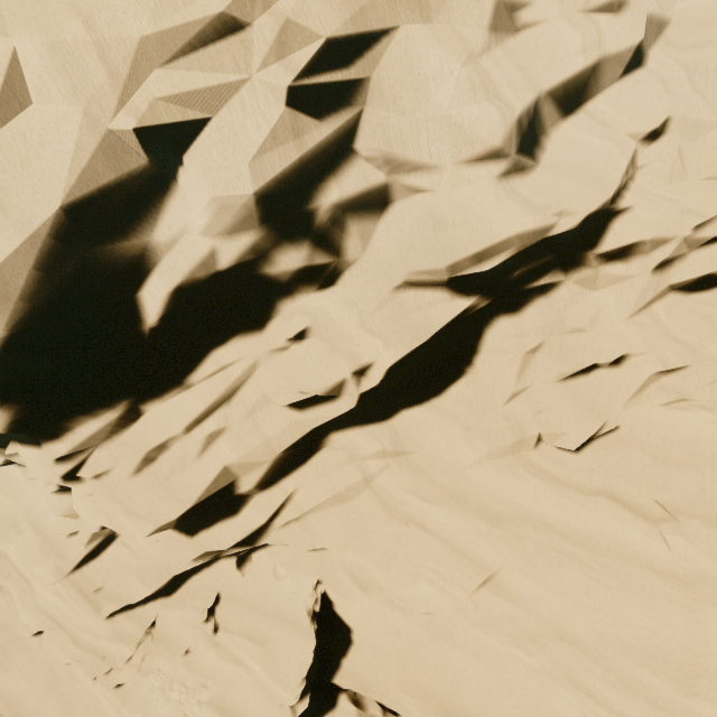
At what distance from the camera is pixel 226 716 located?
924 cm

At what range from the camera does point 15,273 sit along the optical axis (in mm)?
5047

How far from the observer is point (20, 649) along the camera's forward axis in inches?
493

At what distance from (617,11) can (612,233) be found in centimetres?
378

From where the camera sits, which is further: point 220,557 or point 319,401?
point 220,557

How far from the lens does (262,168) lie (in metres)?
5.16

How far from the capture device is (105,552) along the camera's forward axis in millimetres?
10875

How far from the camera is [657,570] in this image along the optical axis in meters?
7.95

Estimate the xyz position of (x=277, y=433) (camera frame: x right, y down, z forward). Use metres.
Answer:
(-1.82, 1.67, 8.05)

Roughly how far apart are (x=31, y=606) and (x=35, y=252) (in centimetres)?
1275

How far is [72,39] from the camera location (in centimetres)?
444

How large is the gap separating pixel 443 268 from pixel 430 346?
2.19m

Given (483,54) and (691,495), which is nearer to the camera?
(483,54)

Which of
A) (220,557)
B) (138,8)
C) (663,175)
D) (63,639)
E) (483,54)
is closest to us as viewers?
(138,8)

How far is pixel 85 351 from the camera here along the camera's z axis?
6289 millimetres

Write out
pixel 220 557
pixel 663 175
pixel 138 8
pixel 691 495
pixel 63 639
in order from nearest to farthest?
pixel 138 8
pixel 663 175
pixel 691 495
pixel 220 557
pixel 63 639

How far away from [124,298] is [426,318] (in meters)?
5.32

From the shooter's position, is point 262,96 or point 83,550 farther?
point 83,550

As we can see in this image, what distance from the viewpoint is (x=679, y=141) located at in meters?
6.95

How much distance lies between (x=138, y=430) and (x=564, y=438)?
32.1ft

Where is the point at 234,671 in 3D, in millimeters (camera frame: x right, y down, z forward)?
(-3313, 8380, 9594)

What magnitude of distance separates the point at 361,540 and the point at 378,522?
25.0 inches

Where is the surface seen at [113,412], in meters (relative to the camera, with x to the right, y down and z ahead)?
(-4.98, 1.10, 7.29)
